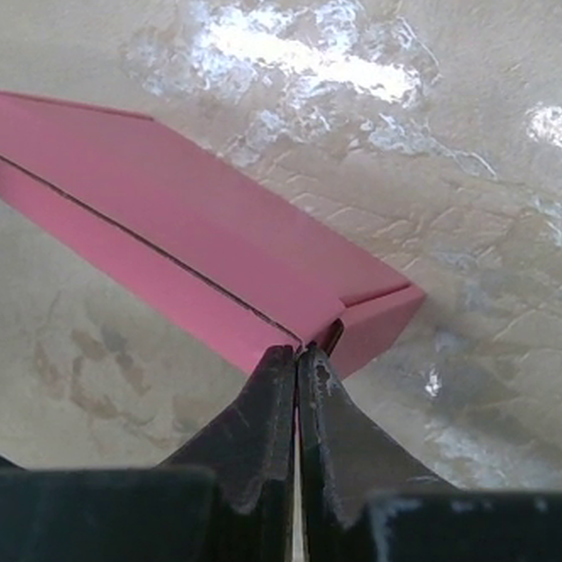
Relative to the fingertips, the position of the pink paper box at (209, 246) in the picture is higher.
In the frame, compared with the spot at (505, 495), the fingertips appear higher.
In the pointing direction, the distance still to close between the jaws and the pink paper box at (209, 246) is 30 millimeters.
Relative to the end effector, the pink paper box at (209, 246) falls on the left.
